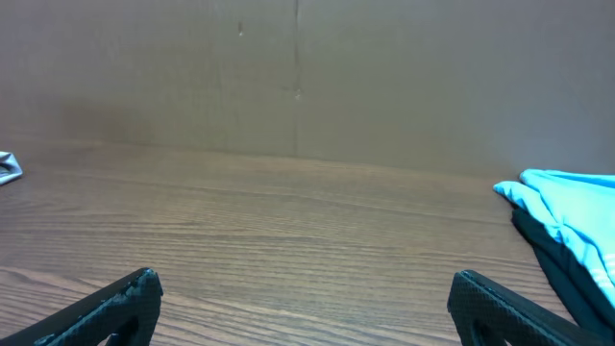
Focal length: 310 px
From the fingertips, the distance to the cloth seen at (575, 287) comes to 15 inches.
